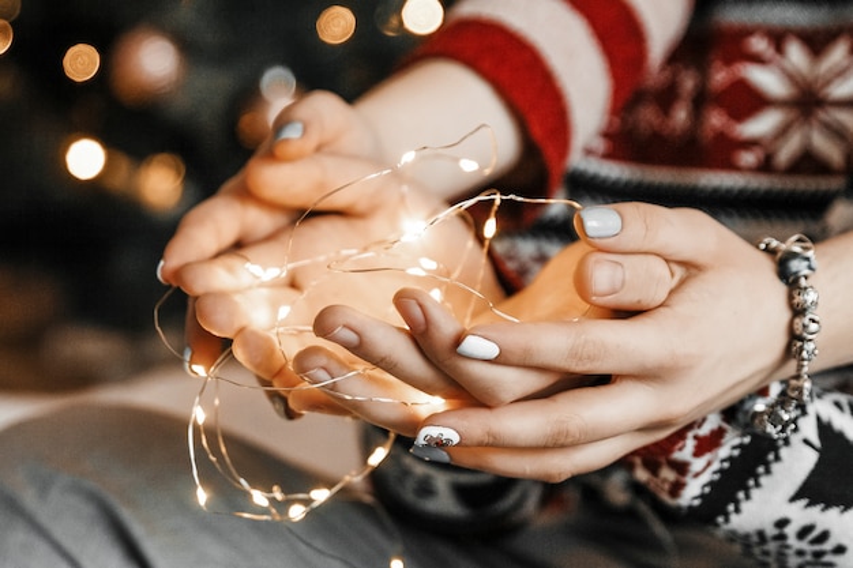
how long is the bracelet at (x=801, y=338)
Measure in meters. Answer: roughly 0.063 m
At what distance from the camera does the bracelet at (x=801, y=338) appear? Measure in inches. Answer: roughly 14.9 in
